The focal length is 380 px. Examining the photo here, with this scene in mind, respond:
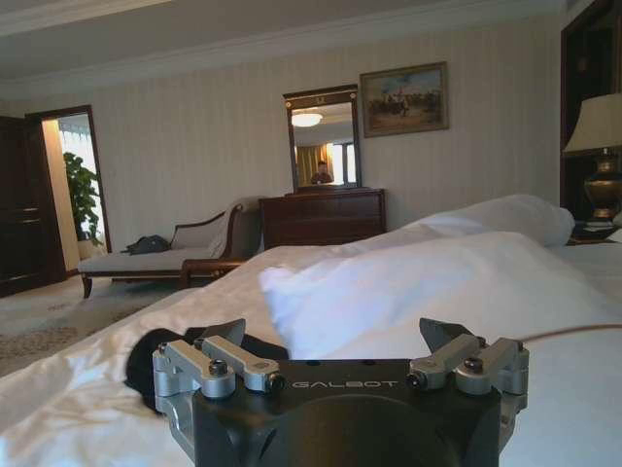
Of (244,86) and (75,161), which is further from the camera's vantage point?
(75,161)

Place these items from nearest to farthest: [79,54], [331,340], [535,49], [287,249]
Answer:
[331,340], [287,249], [535,49], [79,54]

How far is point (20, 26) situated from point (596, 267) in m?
4.200

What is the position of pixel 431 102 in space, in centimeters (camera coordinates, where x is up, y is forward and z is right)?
(119.9, 340.1, 106.4)

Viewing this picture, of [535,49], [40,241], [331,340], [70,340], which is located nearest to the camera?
[331,340]

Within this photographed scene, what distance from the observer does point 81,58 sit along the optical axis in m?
3.781

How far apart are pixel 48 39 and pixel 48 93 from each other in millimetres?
1148

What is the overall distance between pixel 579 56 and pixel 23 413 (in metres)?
3.841

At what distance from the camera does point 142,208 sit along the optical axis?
417.9 centimetres

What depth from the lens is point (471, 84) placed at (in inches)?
130.42

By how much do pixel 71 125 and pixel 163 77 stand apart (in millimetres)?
1427

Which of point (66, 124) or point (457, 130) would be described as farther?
point (66, 124)

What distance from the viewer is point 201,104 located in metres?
3.871

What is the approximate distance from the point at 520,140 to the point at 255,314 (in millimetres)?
3190

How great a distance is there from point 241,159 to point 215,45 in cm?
111.7

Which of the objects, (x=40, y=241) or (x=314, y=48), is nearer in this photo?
(x=314, y=48)

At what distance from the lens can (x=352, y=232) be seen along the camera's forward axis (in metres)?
3.288

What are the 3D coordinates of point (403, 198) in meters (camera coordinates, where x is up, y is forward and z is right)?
(0.358, 3.568, 0.850)

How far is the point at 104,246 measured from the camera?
4.988 metres

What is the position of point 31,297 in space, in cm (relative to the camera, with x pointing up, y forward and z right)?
(-60.1, 381.6, -282.0)

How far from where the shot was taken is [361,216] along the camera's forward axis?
325.8 cm

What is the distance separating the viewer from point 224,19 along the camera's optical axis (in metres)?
3.207

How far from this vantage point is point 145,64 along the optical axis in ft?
12.918
